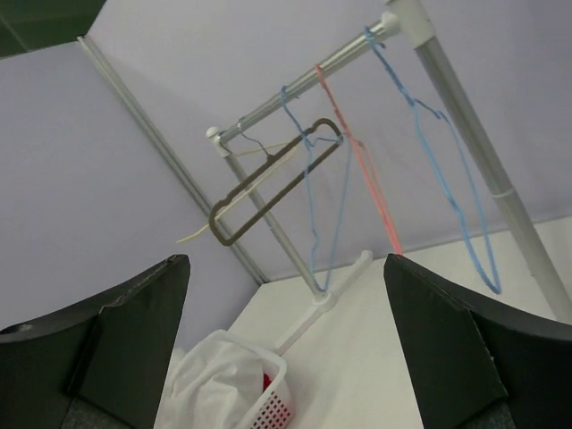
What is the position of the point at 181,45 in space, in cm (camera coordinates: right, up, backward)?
(-27.4, 44.1, -88.3)

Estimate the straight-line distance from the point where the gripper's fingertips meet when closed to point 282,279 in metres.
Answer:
1.079

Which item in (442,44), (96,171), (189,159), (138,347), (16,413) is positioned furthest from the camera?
(189,159)

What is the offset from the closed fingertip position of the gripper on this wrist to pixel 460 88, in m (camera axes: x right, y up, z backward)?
(0.173, 0.149, -0.197)

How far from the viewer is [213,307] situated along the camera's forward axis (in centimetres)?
110.4

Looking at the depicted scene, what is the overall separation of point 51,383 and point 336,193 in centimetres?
87.6

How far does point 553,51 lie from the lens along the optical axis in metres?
0.568

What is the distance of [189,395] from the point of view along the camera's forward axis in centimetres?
56.3

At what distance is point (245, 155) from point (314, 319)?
1.580ft

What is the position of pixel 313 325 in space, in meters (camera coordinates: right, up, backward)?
(0.057, -0.256, -0.835)

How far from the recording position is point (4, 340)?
0.204 ft

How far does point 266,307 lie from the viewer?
1061 mm

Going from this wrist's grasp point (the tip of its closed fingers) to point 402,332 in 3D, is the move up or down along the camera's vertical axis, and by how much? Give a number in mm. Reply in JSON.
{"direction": "down", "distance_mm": 24}

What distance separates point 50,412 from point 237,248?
1.154m

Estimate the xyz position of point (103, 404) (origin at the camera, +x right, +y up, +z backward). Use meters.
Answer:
(-0.045, -0.044, -0.083)

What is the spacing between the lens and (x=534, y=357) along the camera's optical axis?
0.060m

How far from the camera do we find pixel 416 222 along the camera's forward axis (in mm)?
854

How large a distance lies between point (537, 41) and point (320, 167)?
0.492m

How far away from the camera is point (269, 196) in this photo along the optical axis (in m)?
1.031

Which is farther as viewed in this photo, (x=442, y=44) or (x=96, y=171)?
(x=96, y=171)

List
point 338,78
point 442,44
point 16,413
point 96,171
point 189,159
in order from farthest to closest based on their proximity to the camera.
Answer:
point 189,159 > point 96,171 > point 338,78 > point 442,44 > point 16,413

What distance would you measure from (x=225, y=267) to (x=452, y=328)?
1.126m

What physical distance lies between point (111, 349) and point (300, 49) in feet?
2.560

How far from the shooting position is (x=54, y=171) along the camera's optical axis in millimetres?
873

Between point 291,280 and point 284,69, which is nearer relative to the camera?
point 284,69

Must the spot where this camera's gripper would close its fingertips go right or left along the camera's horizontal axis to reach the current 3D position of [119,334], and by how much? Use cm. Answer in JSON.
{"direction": "left", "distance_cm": 4.2}

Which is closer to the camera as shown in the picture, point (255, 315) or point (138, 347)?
point (138, 347)
